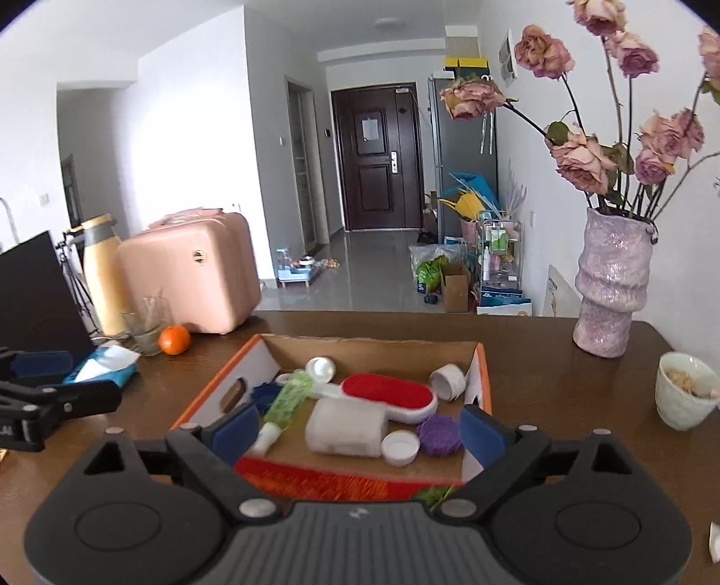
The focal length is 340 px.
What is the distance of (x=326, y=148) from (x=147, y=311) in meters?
4.214

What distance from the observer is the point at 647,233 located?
0.365 metres

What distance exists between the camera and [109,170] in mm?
2916

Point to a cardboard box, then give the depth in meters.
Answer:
[483,363], 0.382 meters

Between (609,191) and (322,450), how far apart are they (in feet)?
1.689

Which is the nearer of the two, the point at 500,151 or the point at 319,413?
the point at 319,413

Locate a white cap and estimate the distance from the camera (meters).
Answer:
(399, 448), 0.341 meters

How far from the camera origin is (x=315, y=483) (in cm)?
27.1

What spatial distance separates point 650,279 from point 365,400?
692mm

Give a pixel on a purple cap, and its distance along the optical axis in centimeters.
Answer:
[439, 434], 34.9 centimeters

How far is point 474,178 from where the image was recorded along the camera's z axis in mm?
2487

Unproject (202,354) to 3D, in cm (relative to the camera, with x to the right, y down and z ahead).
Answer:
(-30.1, 11.3, 59.8)

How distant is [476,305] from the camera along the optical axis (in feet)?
7.125

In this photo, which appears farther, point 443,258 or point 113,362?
point 443,258

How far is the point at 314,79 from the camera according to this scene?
380.8 cm

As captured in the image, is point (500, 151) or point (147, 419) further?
point (500, 151)

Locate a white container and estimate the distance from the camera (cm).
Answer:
[345,430], 34.4 cm

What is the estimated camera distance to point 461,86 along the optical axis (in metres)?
0.337

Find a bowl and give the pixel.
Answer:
(685,391)

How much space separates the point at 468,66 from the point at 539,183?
1761 mm

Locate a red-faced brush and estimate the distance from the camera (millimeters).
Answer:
[386,391], 414 millimeters

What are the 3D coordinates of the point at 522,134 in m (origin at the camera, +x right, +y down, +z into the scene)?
(0.969, -0.978, 1.737)

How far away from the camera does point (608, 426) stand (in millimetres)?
329
